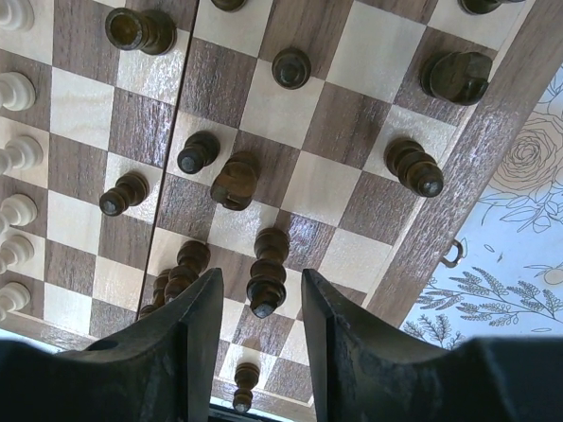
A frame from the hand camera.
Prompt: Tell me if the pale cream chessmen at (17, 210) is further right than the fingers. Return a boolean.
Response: False

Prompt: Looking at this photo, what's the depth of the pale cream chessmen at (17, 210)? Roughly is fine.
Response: 187 millimetres.

